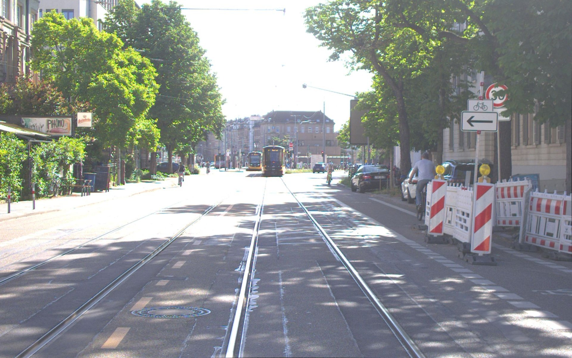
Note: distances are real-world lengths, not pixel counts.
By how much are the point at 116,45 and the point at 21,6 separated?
20.8 ft

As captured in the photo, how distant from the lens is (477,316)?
10231 millimetres

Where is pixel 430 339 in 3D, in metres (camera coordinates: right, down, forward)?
(1.27, 1.42, 8.90)

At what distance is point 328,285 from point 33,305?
142 inches

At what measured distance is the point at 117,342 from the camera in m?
8.59

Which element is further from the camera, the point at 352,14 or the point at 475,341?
the point at 352,14

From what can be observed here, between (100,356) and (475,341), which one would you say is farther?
(475,341)

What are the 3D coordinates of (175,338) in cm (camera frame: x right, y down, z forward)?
(-93, 139, 878)

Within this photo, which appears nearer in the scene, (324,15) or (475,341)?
(475,341)

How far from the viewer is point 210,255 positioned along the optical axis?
1621 cm

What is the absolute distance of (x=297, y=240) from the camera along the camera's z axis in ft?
64.1

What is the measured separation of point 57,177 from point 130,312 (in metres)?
35.3

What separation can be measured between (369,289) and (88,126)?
142 ft

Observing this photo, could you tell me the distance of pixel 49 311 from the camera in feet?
33.8

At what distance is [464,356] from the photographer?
26.6 ft

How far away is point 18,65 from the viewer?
61131 millimetres

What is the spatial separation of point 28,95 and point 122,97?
634 cm

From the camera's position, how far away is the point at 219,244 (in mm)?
18216

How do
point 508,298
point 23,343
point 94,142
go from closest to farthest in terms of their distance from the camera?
point 23,343
point 508,298
point 94,142

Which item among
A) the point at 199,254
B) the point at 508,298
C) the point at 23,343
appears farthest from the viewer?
the point at 199,254

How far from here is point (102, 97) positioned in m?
57.6

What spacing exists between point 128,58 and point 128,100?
447cm

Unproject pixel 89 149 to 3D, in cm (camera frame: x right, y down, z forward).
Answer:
(-931, -125, 4884)
